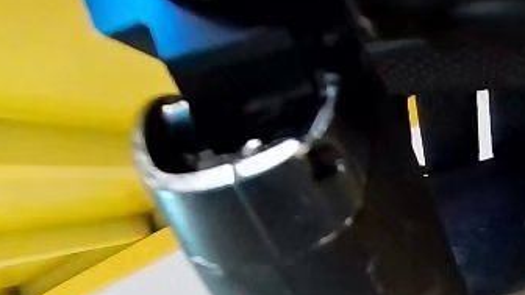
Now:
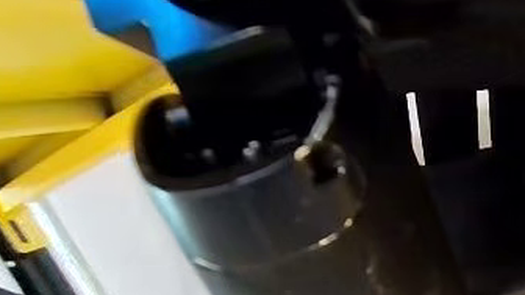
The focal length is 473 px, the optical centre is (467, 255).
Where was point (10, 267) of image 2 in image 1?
out of view
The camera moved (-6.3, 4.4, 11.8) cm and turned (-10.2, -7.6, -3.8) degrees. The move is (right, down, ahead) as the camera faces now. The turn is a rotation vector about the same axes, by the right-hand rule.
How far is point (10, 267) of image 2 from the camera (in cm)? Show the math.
In image 1: out of view, so can't triangulate
Estimated depth ≈ 61.5 cm
